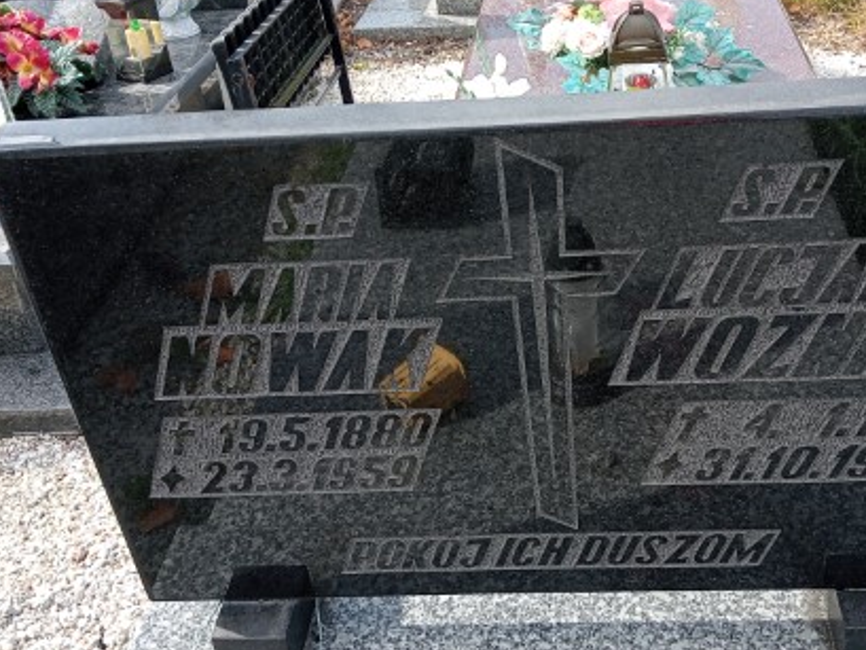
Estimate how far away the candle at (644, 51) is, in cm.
249.9
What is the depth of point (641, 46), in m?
2.427
